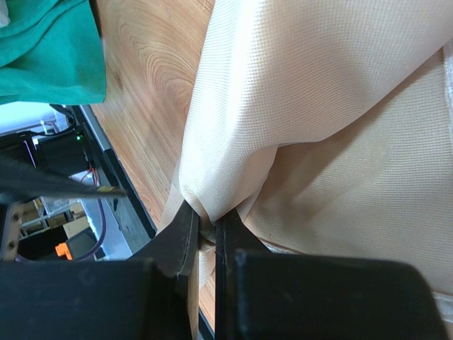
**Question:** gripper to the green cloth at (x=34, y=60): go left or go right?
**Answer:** The answer is left.

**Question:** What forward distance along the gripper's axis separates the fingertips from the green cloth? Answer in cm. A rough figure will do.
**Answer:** 15 cm.

